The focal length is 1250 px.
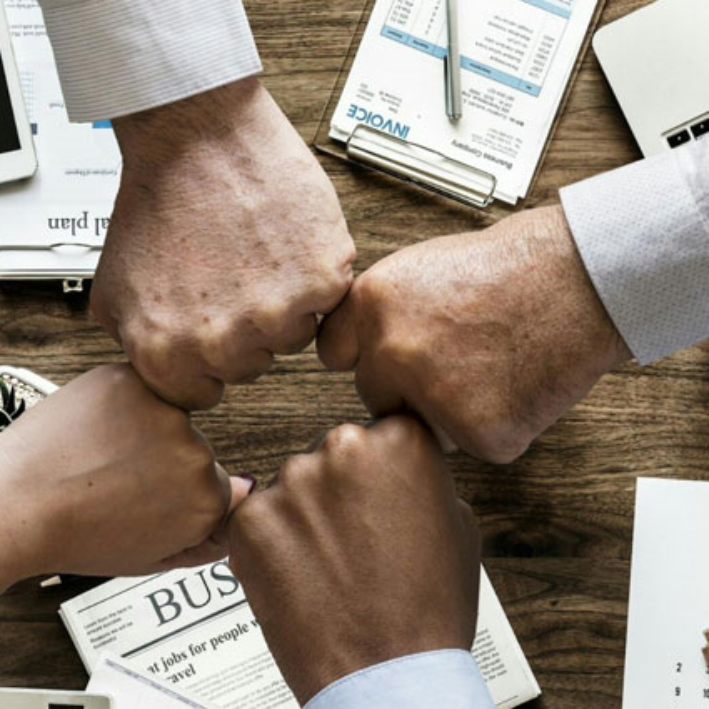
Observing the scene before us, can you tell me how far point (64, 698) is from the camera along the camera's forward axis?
102 cm

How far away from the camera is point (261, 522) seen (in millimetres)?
920

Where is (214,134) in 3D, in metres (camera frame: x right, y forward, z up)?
(-0.10, 0.93, 0.16)

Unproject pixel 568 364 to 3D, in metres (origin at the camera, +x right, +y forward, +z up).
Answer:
(0.15, 0.90, -0.01)

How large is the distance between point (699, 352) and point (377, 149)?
1.08ft

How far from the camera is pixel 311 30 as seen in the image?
112cm

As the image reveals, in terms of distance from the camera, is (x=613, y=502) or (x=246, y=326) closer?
(x=246, y=326)

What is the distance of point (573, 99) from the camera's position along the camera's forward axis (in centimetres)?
110

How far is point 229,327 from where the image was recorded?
0.92 m

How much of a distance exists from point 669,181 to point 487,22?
319 mm

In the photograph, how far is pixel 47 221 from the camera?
3.60 ft

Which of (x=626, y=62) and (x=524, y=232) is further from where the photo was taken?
(x=626, y=62)

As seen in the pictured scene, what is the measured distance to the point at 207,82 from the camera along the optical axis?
0.92 metres

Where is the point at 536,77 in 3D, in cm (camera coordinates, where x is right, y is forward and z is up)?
(16, 111, 24)

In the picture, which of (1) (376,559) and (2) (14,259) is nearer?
(1) (376,559)

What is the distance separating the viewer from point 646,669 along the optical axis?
1083 millimetres

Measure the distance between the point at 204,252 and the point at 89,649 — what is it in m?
0.38

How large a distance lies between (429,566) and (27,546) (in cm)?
30

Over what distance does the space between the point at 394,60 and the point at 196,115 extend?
25cm

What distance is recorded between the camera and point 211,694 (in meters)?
1.07

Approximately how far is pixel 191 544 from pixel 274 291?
213mm
